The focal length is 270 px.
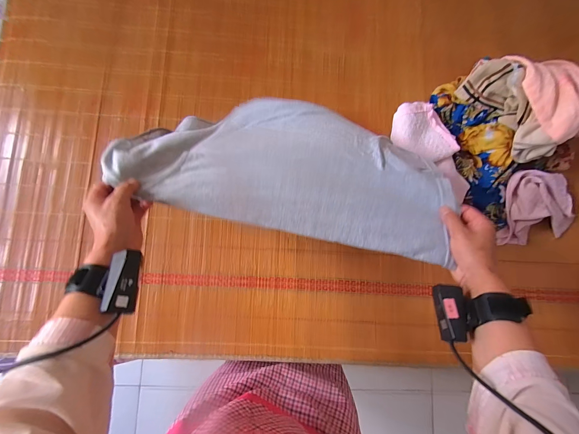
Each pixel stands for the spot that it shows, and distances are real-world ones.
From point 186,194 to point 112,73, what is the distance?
1.762 ft

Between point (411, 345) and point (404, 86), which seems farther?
point (404, 86)

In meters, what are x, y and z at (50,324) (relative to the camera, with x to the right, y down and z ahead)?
(-0.254, 0.114, 0.285)

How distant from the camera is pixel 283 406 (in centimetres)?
49.8

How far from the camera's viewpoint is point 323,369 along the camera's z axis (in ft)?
2.137

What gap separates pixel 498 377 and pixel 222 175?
1.445ft

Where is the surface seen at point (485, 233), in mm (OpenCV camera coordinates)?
(275, 23, 375)

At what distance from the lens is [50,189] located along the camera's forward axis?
2.074ft

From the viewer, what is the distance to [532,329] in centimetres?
66.3

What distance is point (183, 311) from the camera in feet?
2.011

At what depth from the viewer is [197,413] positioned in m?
0.457

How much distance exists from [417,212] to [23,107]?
0.938m

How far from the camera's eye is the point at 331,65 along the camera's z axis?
0.733 metres

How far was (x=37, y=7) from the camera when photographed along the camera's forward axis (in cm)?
73.5

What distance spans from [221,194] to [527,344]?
42.9 centimetres

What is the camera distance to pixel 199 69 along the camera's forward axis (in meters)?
0.705

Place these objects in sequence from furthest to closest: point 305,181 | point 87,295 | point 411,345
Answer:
point 411,345, point 305,181, point 87,295

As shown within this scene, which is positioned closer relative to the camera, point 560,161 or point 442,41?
point 560,161

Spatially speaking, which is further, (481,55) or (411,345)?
(481,55)

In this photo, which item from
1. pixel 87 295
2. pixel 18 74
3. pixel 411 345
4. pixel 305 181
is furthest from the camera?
pixel 18 74

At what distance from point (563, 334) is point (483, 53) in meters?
0.741

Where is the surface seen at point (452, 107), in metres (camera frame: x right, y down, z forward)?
(0.419, -0.280, 0.687)

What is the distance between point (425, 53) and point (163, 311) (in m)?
0.951
